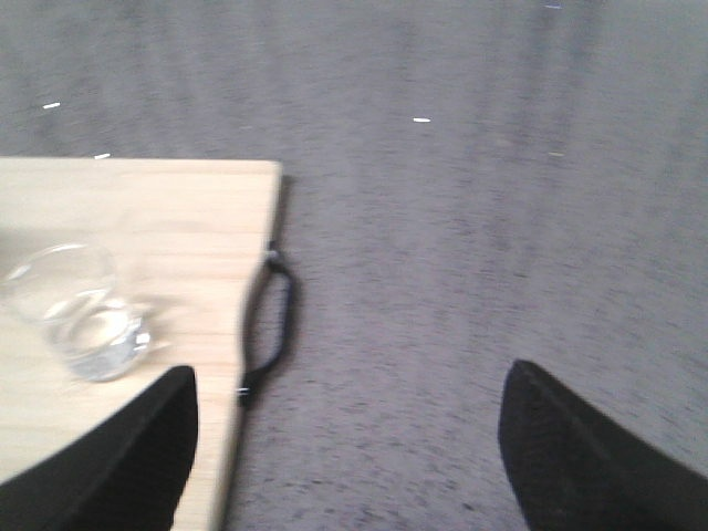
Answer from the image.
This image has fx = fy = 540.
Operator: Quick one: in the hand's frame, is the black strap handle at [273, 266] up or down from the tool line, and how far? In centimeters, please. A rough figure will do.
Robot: down: 6 centimeters
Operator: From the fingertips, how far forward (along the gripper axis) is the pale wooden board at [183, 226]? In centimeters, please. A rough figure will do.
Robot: 25 centimeters
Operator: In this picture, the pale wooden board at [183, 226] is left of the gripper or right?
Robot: left
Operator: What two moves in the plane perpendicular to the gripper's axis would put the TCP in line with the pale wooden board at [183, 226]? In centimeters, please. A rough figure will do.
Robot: left: 11 centimeters, down: 4 centimeters
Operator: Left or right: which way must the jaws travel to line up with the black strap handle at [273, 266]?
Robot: left
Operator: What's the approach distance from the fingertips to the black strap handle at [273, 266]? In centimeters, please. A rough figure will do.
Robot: 23 centimeters
